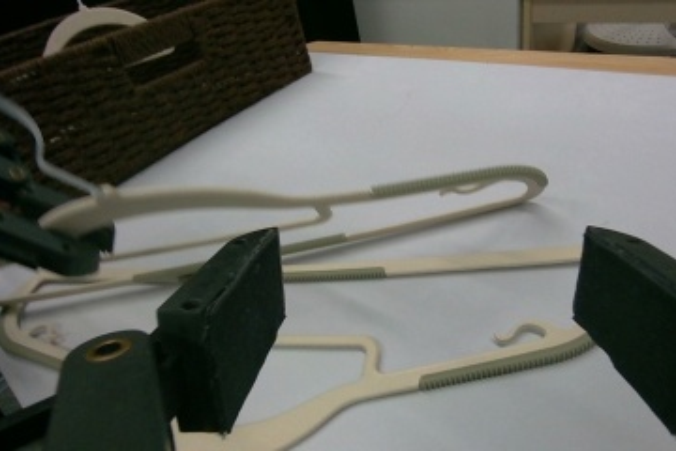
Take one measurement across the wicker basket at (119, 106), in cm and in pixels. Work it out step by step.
Real span ~ 29.7 cm
Opposite edges: (34, 116), (301, 37)
Span in the image = sqrt((301 - 34)**2 + (116 - 37)**2) = 278 px
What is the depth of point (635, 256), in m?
0.083
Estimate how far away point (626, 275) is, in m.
0.083
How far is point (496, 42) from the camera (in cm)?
148.9
